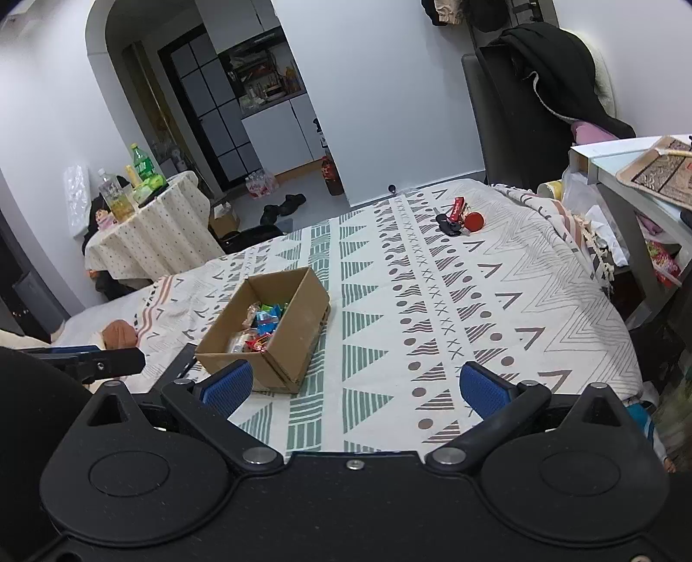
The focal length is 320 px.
Judging from the image, how far is the spot at pixel (x=595, y=86) from the spot at pixel (x=198, y=218)? (Unit: centimetres) Digits only.

146.3

Now find how far the spot at pixel (x=551, y=261) is from the spot at pixel (x=187, y=203). (Unit: centimetres) Digits only.

124.3

From the camera's point of view, is the spot at pixel (x=469, y=29) or the spot at pixel (x=551, y=261) farther away?

spot at pixel (x=469, y=29)

